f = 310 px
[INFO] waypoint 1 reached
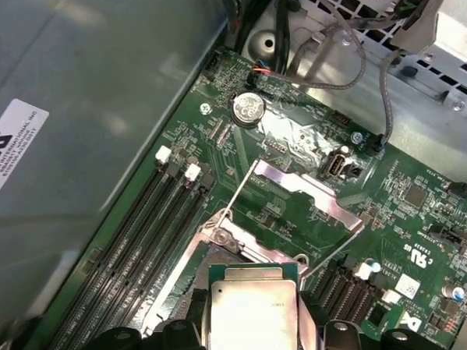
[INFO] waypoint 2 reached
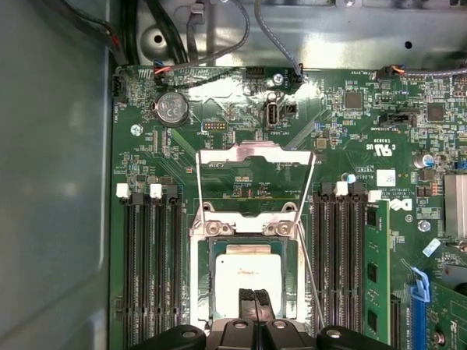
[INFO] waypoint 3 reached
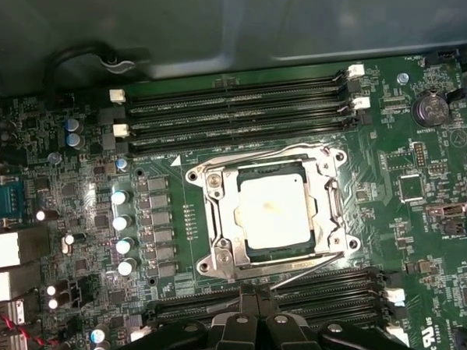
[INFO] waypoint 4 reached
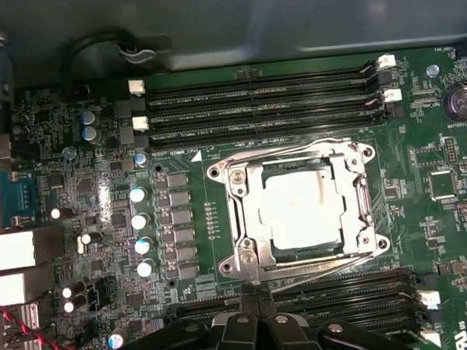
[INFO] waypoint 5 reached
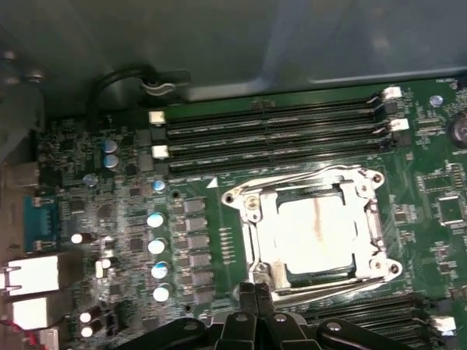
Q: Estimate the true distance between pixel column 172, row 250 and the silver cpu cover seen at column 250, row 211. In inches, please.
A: 2.0 in
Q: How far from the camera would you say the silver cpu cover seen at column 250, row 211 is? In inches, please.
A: 7.2 in
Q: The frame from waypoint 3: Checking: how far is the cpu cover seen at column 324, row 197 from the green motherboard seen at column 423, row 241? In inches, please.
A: 2.9 in
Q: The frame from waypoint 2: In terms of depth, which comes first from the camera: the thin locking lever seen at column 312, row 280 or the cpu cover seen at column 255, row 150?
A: the cpu cover
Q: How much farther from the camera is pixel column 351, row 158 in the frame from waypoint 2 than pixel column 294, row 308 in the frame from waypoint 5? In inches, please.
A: 1.2 in
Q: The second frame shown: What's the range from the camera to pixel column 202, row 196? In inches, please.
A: 8.0 in
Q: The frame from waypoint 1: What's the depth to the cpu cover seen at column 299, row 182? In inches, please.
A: 5.7 in
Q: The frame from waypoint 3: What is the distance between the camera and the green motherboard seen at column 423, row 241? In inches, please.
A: 7.8 in
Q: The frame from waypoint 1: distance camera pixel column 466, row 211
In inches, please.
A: 7.8 in
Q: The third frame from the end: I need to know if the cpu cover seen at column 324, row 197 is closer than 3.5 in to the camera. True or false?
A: false
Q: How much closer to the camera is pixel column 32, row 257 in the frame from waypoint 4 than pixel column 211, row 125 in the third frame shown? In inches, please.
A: 1.8 in
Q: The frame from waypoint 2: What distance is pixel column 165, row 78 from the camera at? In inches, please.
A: 8.1 in
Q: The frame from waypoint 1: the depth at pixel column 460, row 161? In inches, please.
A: 8.5 in
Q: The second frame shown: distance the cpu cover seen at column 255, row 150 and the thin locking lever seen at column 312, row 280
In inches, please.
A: 3.7 in
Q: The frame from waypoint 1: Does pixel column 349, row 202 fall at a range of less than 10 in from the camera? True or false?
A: true
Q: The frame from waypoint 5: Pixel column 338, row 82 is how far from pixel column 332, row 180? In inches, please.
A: 2.6 in
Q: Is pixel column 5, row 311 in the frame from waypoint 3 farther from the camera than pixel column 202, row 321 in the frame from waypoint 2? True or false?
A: false
